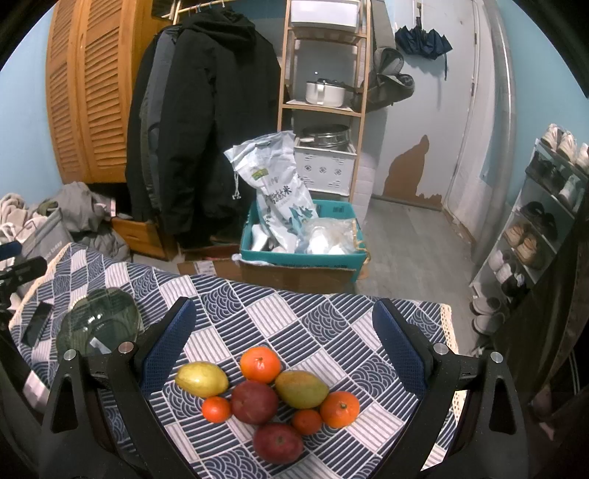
depth at the yellow mango located at [201, 378]	270 mm.
depth at the green-yellow mango located at [301, 388]	276 mm.
depth at the navy-and-white patterned tablecloth located at [294, 316]	427 mm.
depth at the dark red apple located at [254, 401]	248 mm.
depth at the spot at pixel [363, 342]	390 mm.
depth at the teal crate located at [302, 258]	605 mm.
Distance (the navy-and-white patterned tablecloth located at [294, 316], the yellow mango located at [201, 378])	217 mm.
